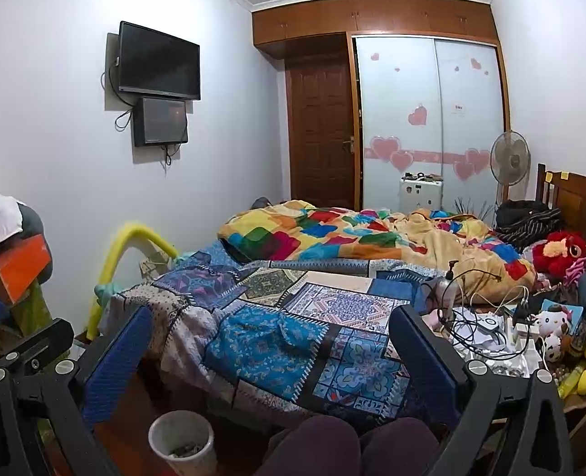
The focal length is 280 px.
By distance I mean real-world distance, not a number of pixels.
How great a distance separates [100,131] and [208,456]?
142.3 cm

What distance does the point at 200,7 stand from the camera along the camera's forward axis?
151.9cm

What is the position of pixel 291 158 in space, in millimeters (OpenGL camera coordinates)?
(-14, 946, -3262)

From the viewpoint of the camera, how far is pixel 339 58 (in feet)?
8.734

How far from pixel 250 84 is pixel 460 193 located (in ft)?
7.257

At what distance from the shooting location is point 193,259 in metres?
1.030

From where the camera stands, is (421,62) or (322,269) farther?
(421,62)

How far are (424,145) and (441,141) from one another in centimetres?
16.5

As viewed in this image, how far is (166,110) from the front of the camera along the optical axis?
1.379 metres

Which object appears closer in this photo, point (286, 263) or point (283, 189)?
point (286, 263)

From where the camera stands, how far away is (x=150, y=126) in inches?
50.68

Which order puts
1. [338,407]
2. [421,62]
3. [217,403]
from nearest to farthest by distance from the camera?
[338,407]
[217,403]
[421,62]

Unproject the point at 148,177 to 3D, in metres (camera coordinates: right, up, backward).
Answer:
(-0.826, 0.348, -1.431)

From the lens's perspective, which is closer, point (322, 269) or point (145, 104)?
point (322, 269)

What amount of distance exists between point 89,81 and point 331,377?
153.6cm

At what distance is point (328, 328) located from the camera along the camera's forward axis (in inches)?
24.49

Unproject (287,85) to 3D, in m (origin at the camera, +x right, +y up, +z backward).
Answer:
(-0.034, 1.804, -2.974)

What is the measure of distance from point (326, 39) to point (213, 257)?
7.861 ft

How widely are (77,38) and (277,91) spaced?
8.249 feet

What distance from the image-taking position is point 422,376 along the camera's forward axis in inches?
3.88

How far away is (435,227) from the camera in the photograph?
1.427m

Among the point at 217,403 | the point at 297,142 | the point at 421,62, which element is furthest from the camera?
the point at 297,142

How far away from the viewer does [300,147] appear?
3.180 m
